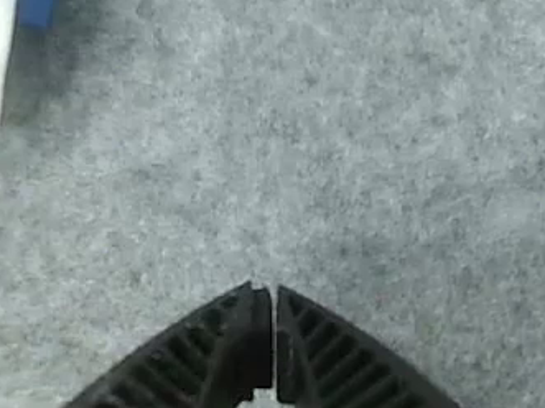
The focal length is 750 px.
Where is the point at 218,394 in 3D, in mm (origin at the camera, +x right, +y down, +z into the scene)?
(-8, 27, 106)

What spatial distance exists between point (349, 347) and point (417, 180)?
0.041 metres

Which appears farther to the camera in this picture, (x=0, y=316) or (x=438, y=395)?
(x=0, y=316)

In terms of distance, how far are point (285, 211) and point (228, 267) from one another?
1.5 cm

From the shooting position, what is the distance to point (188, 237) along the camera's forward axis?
5.78 inches

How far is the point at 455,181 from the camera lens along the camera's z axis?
0.464 feet

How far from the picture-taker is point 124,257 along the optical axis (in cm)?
14.8

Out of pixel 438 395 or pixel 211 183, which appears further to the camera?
pixel 211 183

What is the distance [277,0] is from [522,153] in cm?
5.8

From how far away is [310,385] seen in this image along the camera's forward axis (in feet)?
0.348

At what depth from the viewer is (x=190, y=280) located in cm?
14.5

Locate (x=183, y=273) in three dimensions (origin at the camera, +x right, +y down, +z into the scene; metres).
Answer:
(-0.017, 0.014, 0.146)

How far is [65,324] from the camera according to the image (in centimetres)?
14.8

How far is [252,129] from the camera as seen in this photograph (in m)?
0.148

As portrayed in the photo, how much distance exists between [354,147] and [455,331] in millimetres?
40

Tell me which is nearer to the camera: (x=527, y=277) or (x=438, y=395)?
(x=438, y=395)

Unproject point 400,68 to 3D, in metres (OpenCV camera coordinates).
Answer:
(0.025, -0.027, 0.146)

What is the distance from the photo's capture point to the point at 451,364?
0.447 feet

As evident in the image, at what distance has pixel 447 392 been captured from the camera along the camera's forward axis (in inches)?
5.34

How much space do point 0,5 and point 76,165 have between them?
3.3cm
